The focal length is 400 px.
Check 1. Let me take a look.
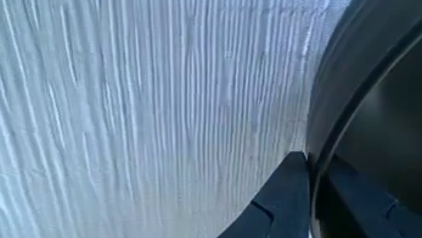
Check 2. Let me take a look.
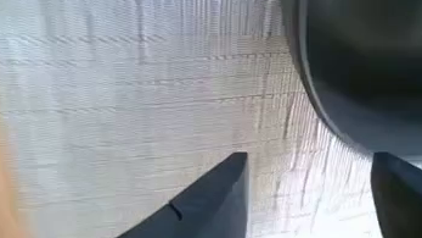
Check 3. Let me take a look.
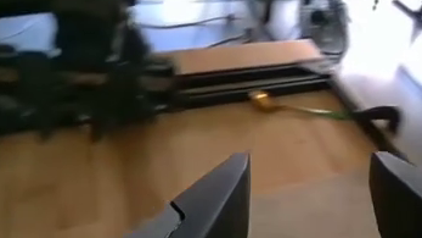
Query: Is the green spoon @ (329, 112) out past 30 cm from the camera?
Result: yes
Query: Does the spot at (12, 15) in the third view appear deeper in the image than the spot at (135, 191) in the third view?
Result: yes
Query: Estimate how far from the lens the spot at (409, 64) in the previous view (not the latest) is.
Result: 17.4 cm
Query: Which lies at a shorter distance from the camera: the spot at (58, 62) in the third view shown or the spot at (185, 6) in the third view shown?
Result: the spot at (58, 62) in the third view shown
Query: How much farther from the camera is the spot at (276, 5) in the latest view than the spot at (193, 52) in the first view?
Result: 276.0 cm
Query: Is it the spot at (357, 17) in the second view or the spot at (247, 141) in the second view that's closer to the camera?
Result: the spot at (357, 17) in the second view
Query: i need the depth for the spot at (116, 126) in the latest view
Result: 61.2 cm
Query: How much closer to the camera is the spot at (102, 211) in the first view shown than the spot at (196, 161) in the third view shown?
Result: 37.2 cm
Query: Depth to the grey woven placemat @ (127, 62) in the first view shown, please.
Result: 14.6 cm
